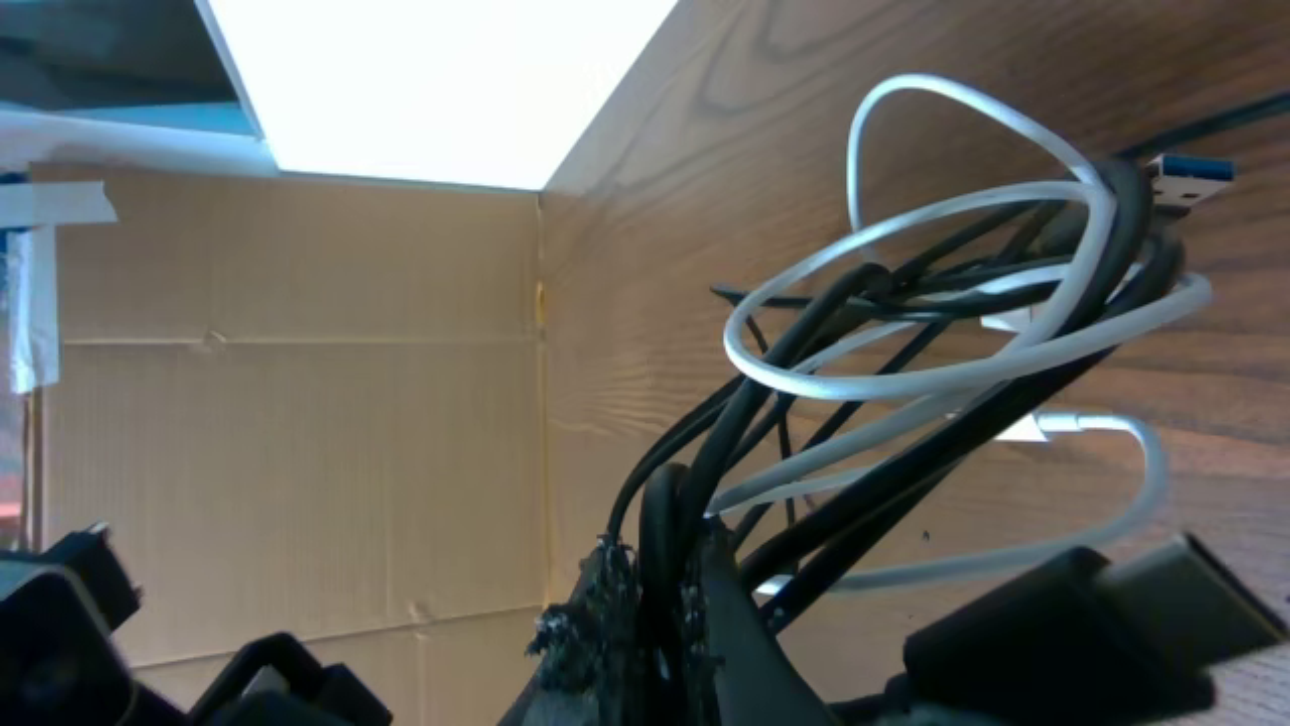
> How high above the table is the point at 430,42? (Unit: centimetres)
approximately 17.8 cm
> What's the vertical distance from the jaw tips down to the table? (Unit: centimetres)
approximately 18.7 cm
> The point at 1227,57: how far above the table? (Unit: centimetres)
approximately 0.0 cm
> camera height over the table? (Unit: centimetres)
approximately 22.1 cm
